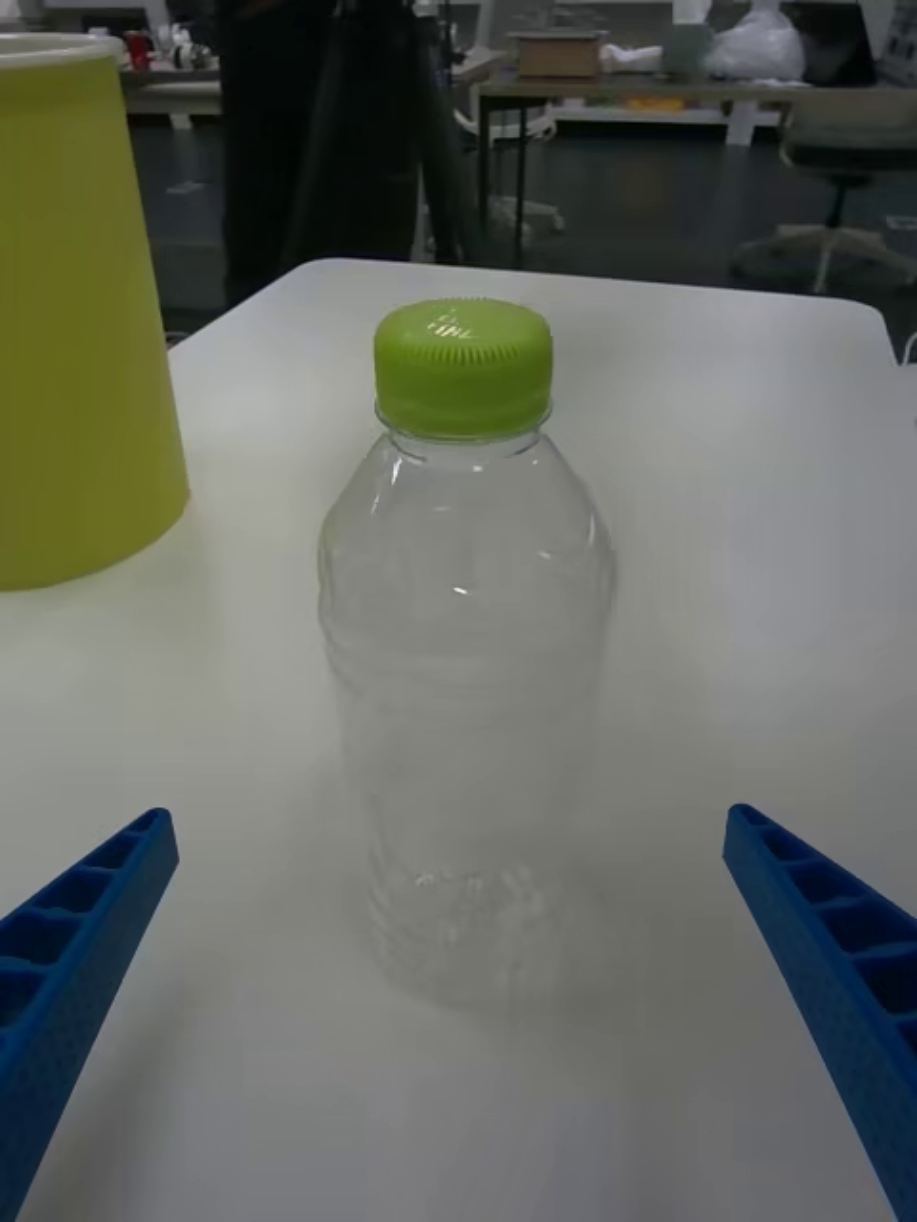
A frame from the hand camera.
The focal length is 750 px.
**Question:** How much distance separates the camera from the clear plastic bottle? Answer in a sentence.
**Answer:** The camera is 13.9 centimetres from the clear plastic bottle.

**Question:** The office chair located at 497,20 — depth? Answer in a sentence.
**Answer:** Its depth is about 269.3 centimetres.

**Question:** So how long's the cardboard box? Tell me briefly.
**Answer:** Estimated 24.1 centimetres.

